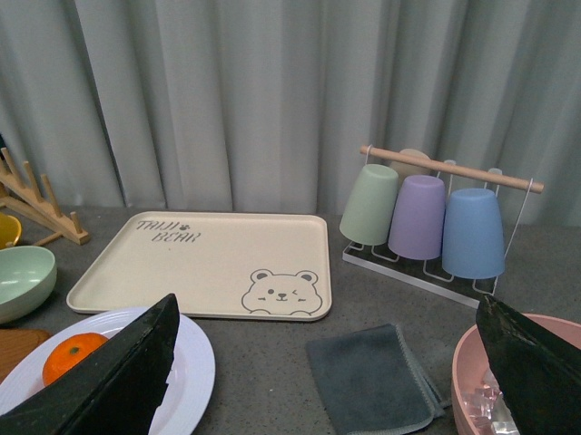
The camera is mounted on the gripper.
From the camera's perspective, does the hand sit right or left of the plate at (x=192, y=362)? Right.
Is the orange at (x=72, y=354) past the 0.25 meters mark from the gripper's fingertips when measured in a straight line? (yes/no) Yes.
